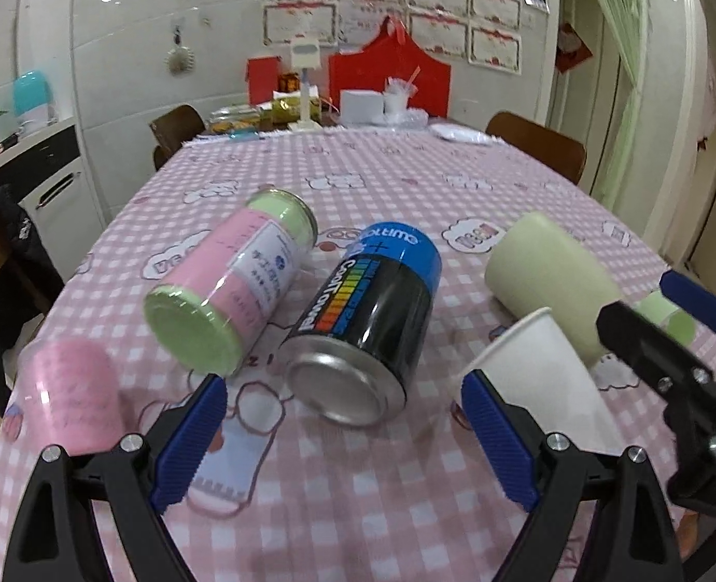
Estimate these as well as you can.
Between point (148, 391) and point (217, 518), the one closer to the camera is point (217, 518).
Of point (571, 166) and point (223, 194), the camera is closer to point (223, 194).
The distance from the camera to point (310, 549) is 10.8cm.
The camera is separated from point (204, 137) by 61.4cm.
